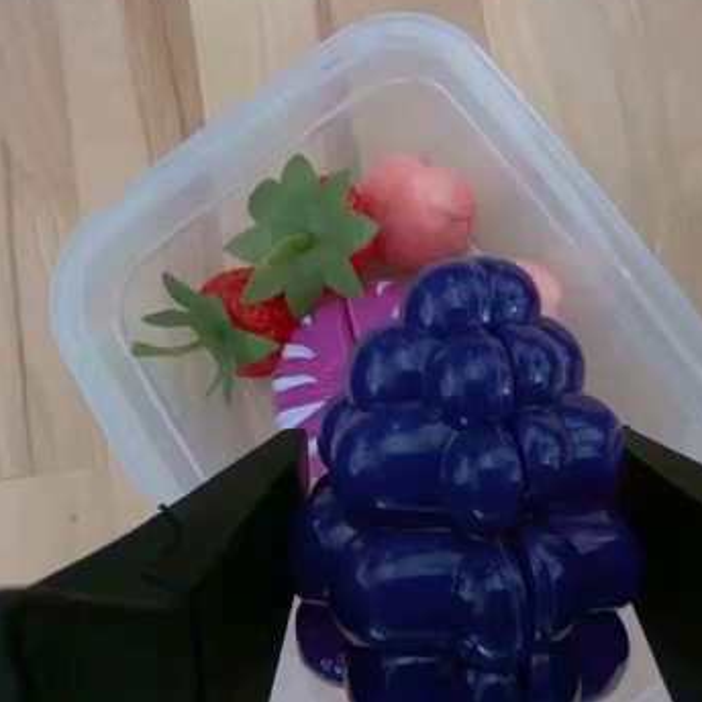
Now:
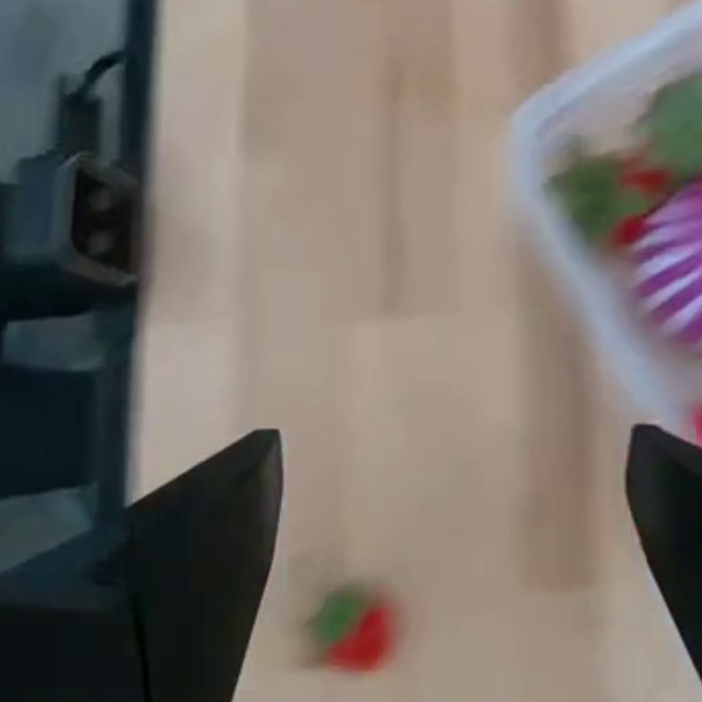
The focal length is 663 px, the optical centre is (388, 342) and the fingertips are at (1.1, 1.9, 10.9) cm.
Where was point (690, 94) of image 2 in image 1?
[288, 191]
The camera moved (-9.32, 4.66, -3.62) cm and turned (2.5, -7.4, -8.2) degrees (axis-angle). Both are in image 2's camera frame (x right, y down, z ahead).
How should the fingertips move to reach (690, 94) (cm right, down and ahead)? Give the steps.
In image 1: (288, 191)
Lens distortion: small
Corrected for the turn = (288, 191) rotated by (-2.5, 7.4, 8.2) degrees = (395, 216)
Shift in x = 395 - 690 = -295 px
Pixels from centre = 395 - 388 = 7 px
Depth = (focal length * move right - pixels from centre * move ahead) / shift = (663 * (-9.32) - 7 * (-3.62)) / (-295) = (-6179.16 - (-25.34)) / (-295) = -6153.82 / (-295) = 20.9 cm
Right of the camera = (x - centre x) * depth / focal length = (690 - 388) * 20.9 / 663 = 9.5 cm
Down from the camera = (y - centre y) * depth / focal length = (94 - 342) * 20.9 / 663 = -7.8 cm
Offset = (right, down, depth) - fingertips = (9.5, -7.8, 20.9) - (1.1, 1.9, 10.9) = (8.4, -9.7, 10.0) cm
Between the fingers? no
